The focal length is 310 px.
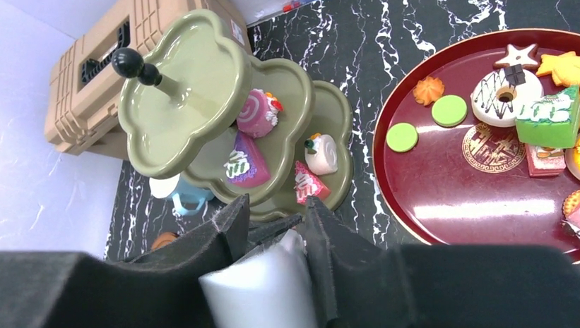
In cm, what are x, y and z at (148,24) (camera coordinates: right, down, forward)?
(-23.3, -23.1, 50.4)

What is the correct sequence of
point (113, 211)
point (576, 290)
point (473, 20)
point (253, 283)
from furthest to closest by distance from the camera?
1. point (113, 211)
2. point (473, 20)
3. point (253, 283)
4. point (576, 290)

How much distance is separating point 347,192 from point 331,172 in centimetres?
4.0

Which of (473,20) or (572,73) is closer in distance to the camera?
(572,73)

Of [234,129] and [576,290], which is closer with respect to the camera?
[576,290]

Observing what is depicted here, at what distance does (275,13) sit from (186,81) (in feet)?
1.352

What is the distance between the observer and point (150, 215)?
0.720m

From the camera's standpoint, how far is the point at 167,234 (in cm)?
64.5

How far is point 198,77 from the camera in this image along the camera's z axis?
0.346 m

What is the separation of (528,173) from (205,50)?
0.406m

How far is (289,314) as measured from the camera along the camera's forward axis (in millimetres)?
84

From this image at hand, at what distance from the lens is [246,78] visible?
30.1cm

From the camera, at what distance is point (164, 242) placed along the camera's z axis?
64.3 cm

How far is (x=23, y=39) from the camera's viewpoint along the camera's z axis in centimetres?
72.5

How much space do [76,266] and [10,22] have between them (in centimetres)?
97.5

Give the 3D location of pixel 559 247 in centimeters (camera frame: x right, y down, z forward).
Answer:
(29.5, 9.1, 32.9)

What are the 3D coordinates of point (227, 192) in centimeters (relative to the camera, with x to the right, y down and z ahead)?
(-8.5, 4.0, 42.2)

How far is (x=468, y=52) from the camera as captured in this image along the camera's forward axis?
428mm

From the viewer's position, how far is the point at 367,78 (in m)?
0.513

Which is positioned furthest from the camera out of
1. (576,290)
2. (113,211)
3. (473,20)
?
(113,211)

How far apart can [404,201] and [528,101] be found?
184 millimetres

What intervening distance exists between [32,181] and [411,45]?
856 millimetres

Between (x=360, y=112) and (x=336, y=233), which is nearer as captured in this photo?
(x=336, y=233)
